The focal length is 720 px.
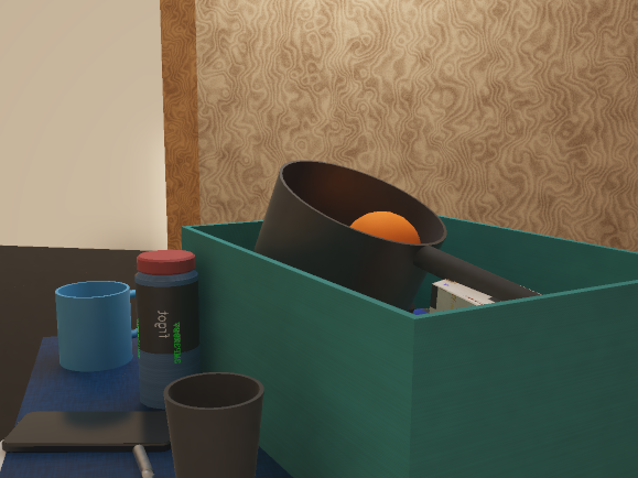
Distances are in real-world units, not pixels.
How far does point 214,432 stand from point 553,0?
2.984 ft

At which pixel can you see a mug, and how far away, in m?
(95, 325), 0.798 m

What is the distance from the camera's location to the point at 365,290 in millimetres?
636

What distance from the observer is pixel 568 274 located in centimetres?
69.4

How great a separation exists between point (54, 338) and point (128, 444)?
1.189ft

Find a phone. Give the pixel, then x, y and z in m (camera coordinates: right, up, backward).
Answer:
[89,432], at (-0.204, -0.172, -0.632)

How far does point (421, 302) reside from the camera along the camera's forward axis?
2.925 ft

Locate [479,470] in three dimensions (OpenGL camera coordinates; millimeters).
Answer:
(104, -150, -468)

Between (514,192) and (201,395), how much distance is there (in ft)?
2.551

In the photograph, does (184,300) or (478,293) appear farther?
(184,300)

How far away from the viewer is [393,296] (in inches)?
25.73

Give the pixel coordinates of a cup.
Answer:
[215,451]

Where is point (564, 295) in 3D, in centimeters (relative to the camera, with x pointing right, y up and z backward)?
(16.2, -3.8, -48.3)

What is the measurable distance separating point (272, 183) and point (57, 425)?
0.648 m

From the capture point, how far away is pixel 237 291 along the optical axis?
25.32 inches

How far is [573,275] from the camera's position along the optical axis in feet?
2.258

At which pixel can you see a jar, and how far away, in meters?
[165, 322], 0.676 meters

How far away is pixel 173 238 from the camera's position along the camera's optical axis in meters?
2.067

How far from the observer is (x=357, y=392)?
1.577 ft
